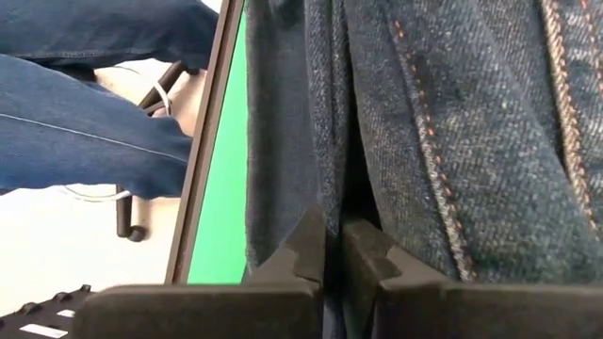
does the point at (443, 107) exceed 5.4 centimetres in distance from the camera Yes
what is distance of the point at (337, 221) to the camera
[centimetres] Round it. Around 9 centimetres
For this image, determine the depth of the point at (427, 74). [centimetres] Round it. Around 8 centimetres
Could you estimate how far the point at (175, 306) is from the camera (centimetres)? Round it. Around 3 centimetres
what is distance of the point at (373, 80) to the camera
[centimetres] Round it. Around 8 centimetres
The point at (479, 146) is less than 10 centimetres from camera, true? Yes
